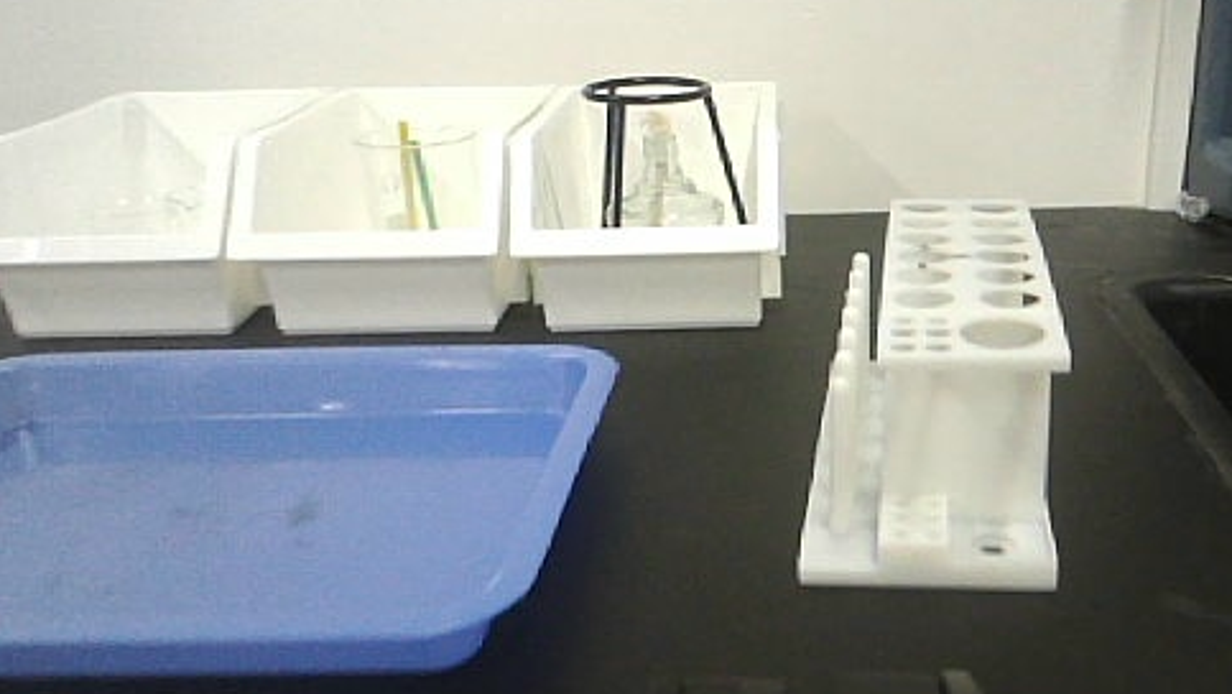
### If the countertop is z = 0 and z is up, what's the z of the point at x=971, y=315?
96 millimetres

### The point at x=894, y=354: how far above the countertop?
94 millimetres

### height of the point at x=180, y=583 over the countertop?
0 millimetres

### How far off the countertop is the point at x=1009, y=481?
29 millimetres

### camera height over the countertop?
257 millimetres

